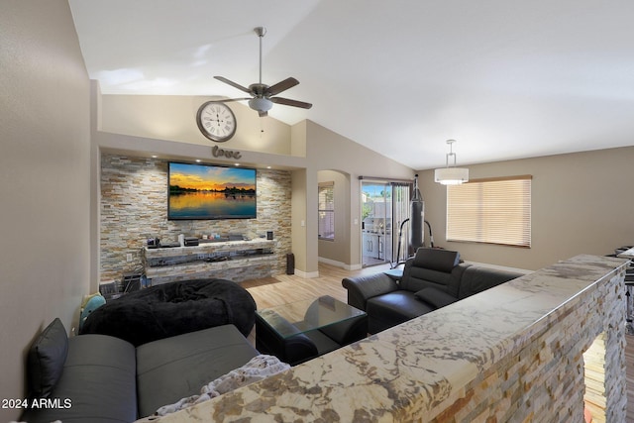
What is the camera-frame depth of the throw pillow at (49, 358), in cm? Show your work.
Edge pixels: (58, 317), (37, 398)
Actual size across the view ≈ 40.9 cm
Apparent size = √((58 - 37)² + (398 - 317)²) = 84 px
Focal length ≈ 260 px
Distance from the camera = focal length × actual size / apparent size = 260 × 40.9 / 84 = 126.6 cm
